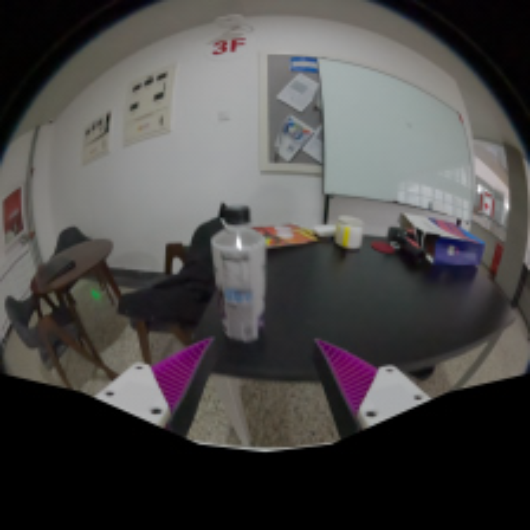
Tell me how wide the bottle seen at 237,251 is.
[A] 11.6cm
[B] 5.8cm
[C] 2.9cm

B

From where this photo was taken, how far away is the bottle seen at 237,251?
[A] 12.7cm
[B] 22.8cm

B

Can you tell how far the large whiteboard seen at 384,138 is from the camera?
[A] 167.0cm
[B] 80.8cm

B

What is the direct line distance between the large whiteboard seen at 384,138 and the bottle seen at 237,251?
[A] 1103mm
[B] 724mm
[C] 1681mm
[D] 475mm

A

